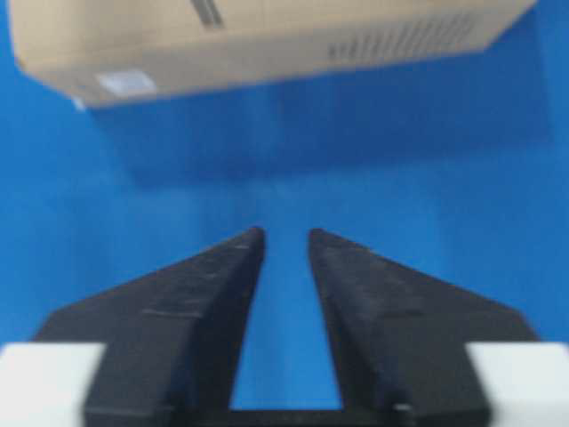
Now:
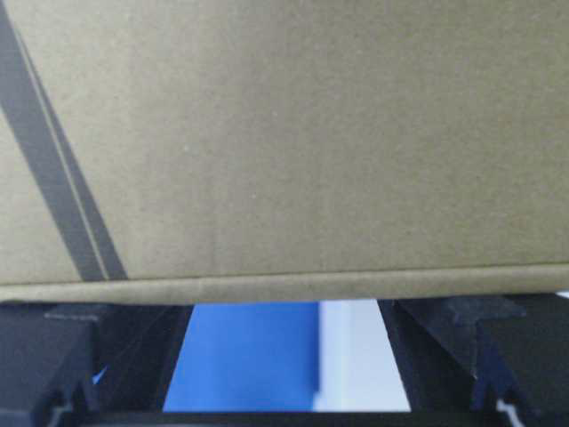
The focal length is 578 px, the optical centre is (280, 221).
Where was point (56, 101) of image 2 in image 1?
out of view
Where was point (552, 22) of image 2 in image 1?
out of view
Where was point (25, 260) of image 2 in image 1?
out of view
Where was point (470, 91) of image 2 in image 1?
out of view
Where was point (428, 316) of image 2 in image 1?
on the gripper
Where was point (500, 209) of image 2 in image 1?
out of view
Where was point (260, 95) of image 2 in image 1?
out of view
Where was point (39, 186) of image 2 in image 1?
out of view
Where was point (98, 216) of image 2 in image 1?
out of view
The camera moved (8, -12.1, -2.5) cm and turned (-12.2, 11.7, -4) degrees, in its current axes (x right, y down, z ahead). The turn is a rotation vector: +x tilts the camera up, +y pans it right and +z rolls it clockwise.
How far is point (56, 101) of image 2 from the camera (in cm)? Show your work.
Same point in image 1: out of view, so can't triangulate
Estimated depth ≈ 8.5 cm
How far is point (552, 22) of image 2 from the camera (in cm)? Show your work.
Same point in image 1: out of view, so can't triangulate
Estimated depth ≈ 8.3 cm
